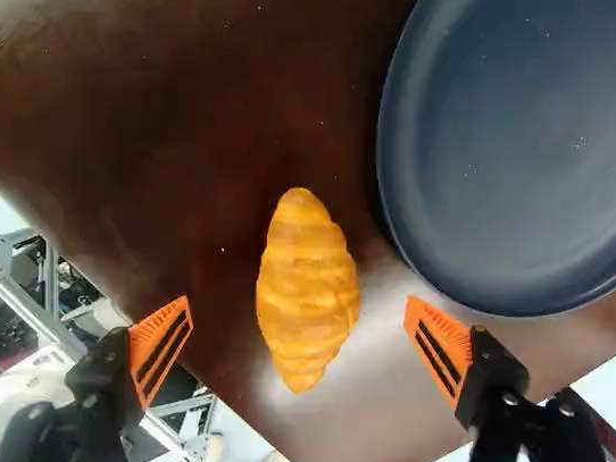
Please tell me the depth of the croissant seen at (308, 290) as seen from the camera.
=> 15.4 centimeters
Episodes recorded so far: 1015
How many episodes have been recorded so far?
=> So far, 1015 episodes have been recorded.
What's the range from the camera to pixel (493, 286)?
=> 20.9 centimeters
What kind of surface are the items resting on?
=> The items are resting on a dark brown, somewhat glossy surface.
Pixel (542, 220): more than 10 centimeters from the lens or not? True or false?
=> true
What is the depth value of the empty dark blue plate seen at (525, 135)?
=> 18.9 centimeters
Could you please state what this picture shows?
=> The picture shows a croissant on a dark brown surface beside a dark blue plate, with the orange fingers of a gripper on either side of the croissant.
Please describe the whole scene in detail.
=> A golden-brown croissant lies on a dark brown, glossy surface between two orange gripper fingers. An empty dark blue plate sits at the upper right, partly out of view. Beyond the edge of the surface, at the lower left, there are metal frame parts and other equipment.
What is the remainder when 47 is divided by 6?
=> The remainder is 5.
